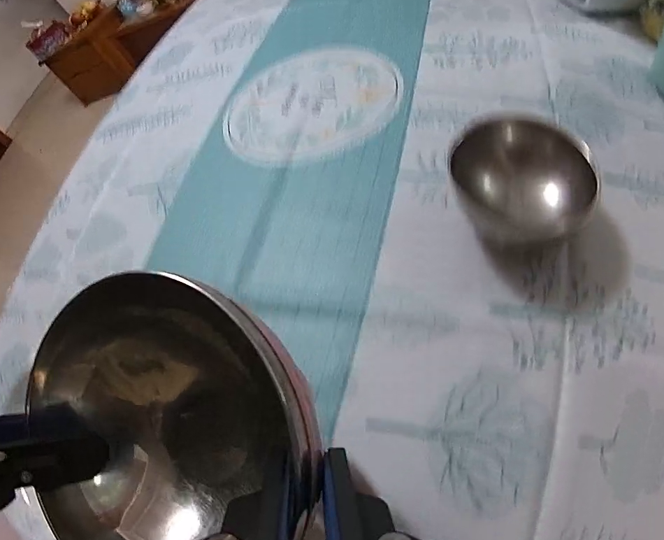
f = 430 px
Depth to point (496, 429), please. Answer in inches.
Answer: 9.6 inches.
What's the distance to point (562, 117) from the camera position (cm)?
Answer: 35.2 centimeters.
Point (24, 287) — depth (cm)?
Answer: 45.3 centimeters.
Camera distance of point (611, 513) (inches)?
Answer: 7.7 inches.
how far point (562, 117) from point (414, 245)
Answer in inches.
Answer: 8.2 inches.
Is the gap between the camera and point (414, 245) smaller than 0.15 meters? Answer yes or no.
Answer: No.
